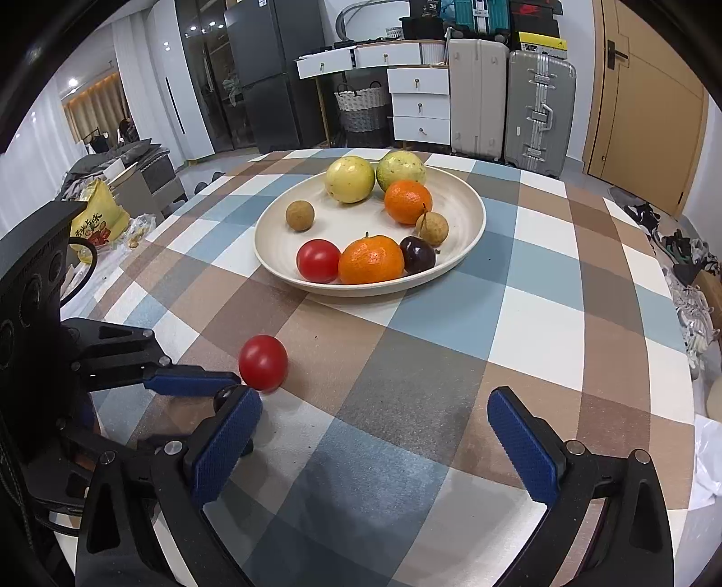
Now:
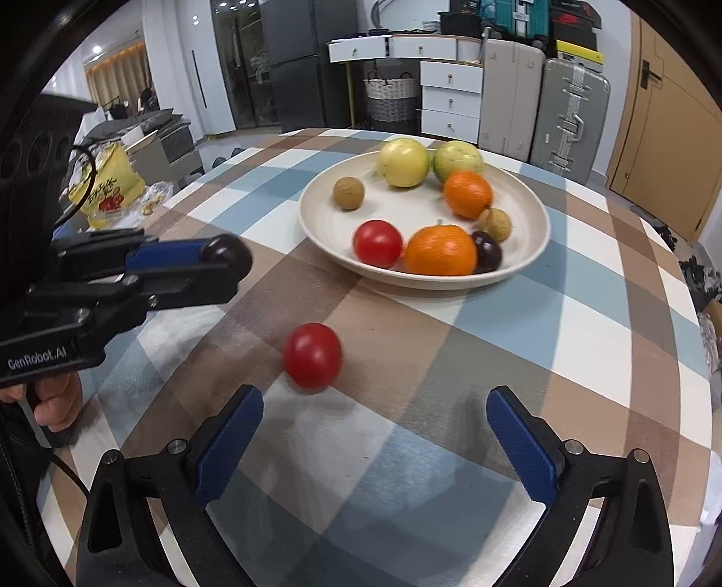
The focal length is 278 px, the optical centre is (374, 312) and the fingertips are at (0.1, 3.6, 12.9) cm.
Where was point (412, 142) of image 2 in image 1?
[354, 160]
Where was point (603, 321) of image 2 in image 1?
[551, 306]
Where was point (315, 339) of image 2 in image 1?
[262, 348]
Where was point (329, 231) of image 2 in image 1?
[282, 253]
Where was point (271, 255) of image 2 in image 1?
[236, 280]
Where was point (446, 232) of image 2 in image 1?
[371, 243]
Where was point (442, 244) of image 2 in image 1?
[365, 255]
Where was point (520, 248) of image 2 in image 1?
[459, 246]
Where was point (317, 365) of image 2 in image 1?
[264, 370]
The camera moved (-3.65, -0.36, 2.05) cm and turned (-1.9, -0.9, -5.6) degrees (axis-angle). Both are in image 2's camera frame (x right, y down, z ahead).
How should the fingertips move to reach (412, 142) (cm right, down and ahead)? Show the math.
Match in image 1: (354, 160)
Lens distortion: too large to triangulate
Depth by eye ≈ 22.7 cm
Right of the camera ≈ 3.6 cm
Down from the camera ≈ -16.2 cm
From the fingertips = (right, down, depth) - fingertips = (3.6, -16.2, 22.7) - (0.1, 3.6, 12.9) = (3.5, -19.8, 9.8) cm
If I closed now, would that point be between the fingertips? no
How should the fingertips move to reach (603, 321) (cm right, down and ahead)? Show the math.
Match in image 1: (551, 306)
Lens distortion: too large to triangulate
Depth by eye ≈ 15.5 cm
Right of the camera ≈ 17.2 cm
Down from the camera ≈ 0.6 cm
From the fingertips = (right, down, depth) - fingertips = (17.2, 0.6, 15.5) - (0.1, 3.6, 12.9) = (17.1, -3.0, 2.6) cm
If I closed now, would that point be between the fingertips? no
